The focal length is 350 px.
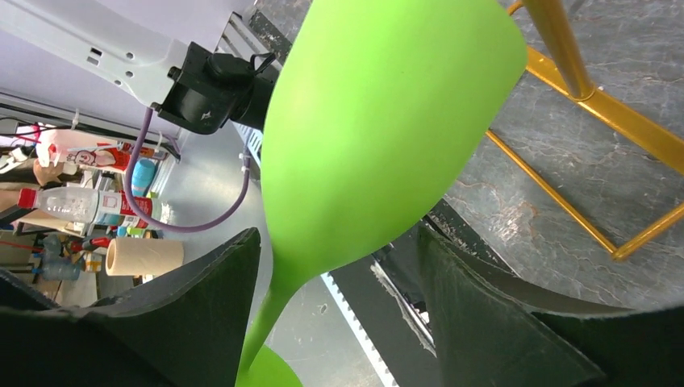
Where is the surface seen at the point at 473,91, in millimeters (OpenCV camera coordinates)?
(38, -30, 100)

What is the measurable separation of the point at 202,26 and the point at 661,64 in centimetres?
67.1

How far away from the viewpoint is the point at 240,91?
38.1 cm

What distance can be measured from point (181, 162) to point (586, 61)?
68.3 cm

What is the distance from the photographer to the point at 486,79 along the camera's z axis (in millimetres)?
101

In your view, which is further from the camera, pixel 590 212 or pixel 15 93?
pixel 15 93

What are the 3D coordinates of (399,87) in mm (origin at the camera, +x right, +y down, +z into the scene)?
(16, -30, 96)

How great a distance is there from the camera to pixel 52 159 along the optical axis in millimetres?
774

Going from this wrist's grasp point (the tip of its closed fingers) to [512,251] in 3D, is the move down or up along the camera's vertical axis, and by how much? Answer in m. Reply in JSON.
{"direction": "down", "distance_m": 0.023}

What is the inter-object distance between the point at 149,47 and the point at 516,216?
355 millimetres

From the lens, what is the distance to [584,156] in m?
0.225

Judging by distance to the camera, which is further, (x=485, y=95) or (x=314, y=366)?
(x=314, y=366)

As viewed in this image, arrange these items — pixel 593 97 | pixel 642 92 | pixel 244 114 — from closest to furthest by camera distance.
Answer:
pixel 593 97, pixel 642 92, pixel 244 114

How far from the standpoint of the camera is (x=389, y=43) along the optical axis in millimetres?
94

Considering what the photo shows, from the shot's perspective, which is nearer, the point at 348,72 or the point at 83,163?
the point at 348,72

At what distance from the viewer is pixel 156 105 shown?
358 millimetres

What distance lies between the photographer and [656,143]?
0.166 m

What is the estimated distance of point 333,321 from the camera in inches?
13.78

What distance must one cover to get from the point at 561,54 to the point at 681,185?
0.385 feet

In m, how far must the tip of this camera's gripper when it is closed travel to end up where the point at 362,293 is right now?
0.197

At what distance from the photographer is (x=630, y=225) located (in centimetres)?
20.4

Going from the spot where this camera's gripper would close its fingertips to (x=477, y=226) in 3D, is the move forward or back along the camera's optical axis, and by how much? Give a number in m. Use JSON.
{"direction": "forward", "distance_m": 0.118}

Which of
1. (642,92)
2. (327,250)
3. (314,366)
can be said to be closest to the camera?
(327,250)

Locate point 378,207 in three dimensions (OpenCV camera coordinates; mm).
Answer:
(12, 4, 111)

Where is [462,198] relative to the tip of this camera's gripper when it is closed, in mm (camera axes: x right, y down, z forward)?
(99, -14, 130)

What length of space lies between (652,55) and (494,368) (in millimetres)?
240

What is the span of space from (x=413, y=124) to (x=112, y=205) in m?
0.689
